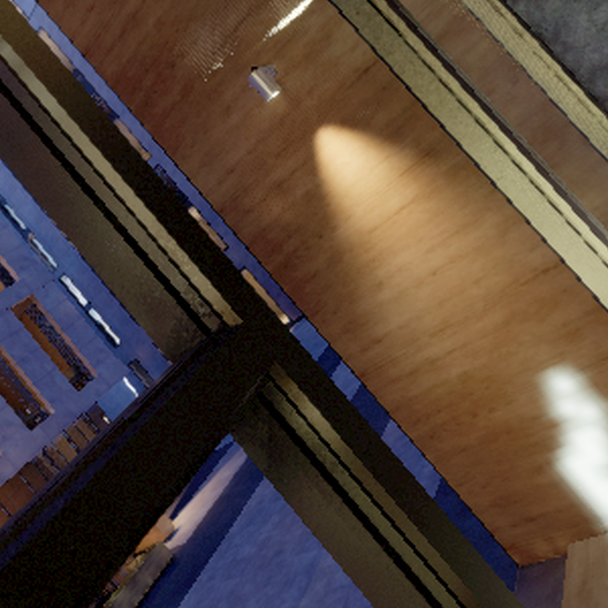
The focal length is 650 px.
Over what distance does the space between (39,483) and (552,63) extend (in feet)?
86.5

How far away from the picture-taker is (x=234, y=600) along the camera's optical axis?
11.2 meters

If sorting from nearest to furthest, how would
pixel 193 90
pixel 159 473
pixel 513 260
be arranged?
pixel 159 473, pixel 513 260, pixel 193 90

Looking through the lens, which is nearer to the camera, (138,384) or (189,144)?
(189,144)

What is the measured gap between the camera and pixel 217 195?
592 centimetres

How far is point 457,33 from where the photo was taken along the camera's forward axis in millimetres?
4482

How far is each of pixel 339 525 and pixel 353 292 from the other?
15.4ft

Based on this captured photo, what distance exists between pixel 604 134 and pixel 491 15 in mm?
1080

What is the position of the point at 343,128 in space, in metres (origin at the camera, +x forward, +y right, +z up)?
(5.13, 0.30, 1.42)

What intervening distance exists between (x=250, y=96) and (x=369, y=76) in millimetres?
1060

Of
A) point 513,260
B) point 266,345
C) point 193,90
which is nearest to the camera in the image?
point 266,345

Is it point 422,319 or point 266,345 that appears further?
point 422,319

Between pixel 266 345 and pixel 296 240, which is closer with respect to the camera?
pixel 266 345

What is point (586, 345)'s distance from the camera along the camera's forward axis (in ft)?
17.2

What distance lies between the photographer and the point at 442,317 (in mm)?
5601

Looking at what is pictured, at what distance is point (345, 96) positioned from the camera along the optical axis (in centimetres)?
500

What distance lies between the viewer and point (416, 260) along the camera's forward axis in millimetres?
5445

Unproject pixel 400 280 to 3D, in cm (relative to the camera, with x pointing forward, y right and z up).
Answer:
(560, 78, 23)

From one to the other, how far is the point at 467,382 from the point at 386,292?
100 cm

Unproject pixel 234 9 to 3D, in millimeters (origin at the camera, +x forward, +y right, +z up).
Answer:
(4992, -573, 2415)

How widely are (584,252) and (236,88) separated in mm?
3446

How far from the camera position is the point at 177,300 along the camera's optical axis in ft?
3.65

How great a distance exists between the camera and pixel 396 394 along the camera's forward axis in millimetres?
6167
